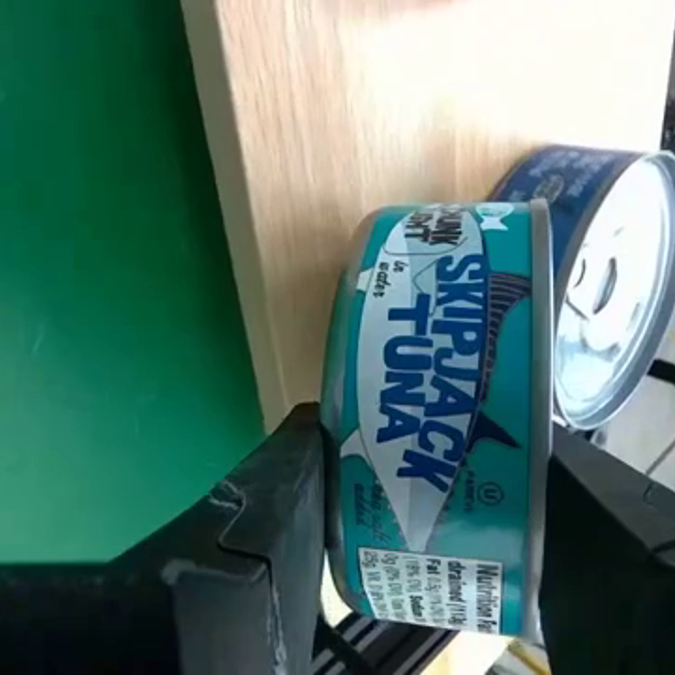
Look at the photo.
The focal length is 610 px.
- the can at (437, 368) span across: 3 centimeters
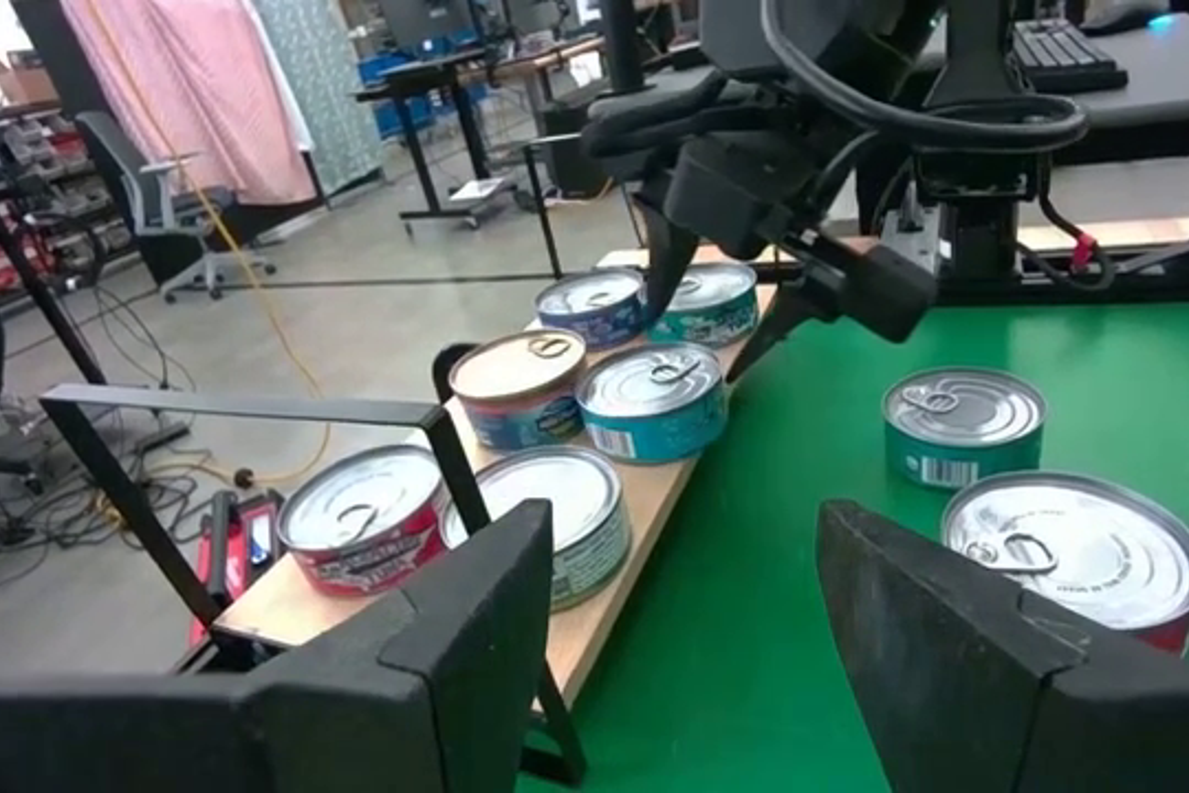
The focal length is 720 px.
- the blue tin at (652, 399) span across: 8 centimeters
